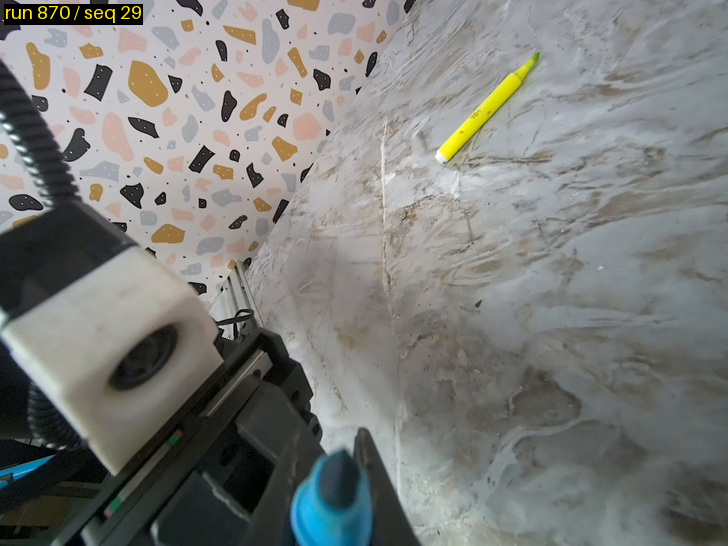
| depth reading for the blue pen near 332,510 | 64 mm |
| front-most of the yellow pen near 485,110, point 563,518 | point 563,518 |
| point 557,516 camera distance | 178 mm |
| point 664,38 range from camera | 250 mm |
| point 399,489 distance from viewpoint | 236 mm |
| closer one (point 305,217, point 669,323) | point 669,323 |
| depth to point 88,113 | 465 mm |
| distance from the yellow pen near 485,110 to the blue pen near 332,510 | 354 mm |
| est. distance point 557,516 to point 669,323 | 114 mm |
